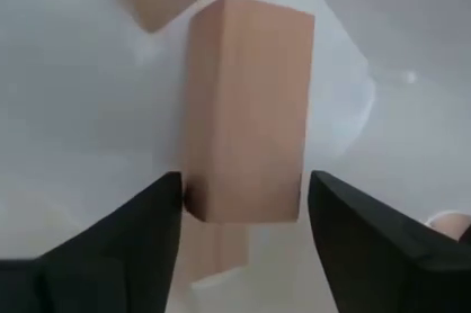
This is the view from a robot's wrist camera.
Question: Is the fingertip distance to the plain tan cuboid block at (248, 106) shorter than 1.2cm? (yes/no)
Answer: No

